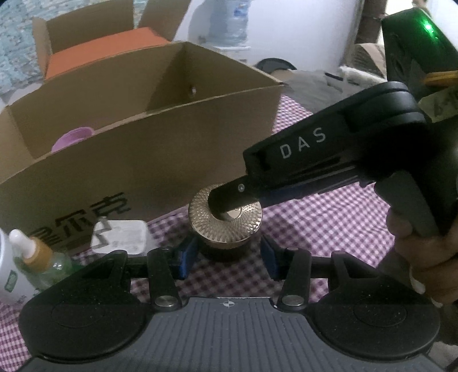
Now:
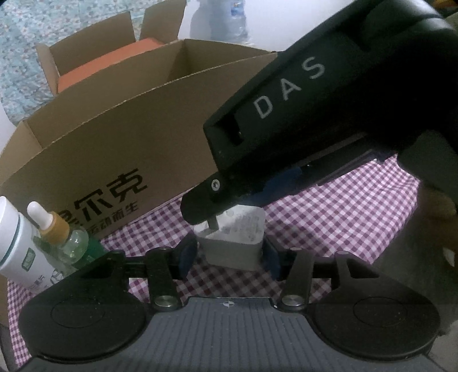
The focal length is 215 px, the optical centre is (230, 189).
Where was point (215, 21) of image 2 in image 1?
[217, 19]
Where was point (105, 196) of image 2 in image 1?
[88, 215]
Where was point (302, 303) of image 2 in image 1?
on the gripper
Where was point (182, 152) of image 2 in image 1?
[170, 178]
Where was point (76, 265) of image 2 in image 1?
hidden
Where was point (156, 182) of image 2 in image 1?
[140, 204]
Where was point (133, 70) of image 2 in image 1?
[127, 67]
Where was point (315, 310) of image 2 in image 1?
on the gripper
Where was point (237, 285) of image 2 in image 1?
hidden
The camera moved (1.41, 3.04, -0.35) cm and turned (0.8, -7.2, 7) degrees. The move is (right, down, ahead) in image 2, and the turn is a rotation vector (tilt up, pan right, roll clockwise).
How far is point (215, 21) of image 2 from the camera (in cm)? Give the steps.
Same point in image 1: (217, 19)
Lens distortion: too large to triangulate
Depth ≈ 110.1 cm
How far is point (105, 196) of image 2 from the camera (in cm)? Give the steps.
Same point in image 1: (88, 215)
Lens distortion: too large to triangulate
Depth ≈ 16.1 cm
